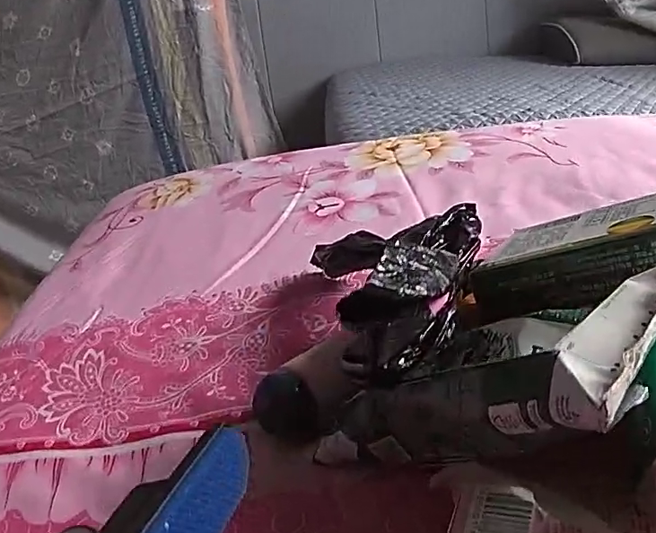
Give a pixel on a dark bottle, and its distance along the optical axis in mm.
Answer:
(293,399), 249 mm

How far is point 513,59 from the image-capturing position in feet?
5.70

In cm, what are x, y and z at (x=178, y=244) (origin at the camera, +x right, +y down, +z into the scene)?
(-13.2, -1.9, 47.0)

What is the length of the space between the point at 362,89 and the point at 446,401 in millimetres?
1438

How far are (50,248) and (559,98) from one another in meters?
1.43

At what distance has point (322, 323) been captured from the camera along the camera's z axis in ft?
1.09

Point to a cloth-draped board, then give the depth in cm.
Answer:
(23,45), 123.6 cm

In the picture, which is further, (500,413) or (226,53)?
(226,53)

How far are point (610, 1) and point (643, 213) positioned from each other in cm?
177.2

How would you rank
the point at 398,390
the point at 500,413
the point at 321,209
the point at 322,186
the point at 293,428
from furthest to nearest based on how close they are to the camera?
1. the point at 322,186
2. the point at 321,209
3. the point at 293,428
4. the point at 398,390
5. the point at 500,413

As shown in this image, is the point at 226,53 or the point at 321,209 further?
the point at 226,53

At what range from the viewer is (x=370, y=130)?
1.09 meters

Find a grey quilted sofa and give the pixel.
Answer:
(562, 81)

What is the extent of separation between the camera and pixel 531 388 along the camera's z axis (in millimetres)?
148

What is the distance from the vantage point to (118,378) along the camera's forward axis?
322mm

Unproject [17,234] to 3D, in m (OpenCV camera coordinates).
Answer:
(-0.933, -0.090, 1.446)

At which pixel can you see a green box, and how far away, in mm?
(589,242), 205 mm

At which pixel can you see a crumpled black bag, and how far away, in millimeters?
(414, 269), 199 millimeters

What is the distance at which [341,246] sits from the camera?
324mm

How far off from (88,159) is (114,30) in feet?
1.12

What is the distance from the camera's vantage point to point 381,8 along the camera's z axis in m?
1.77

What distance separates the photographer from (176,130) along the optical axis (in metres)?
1.38
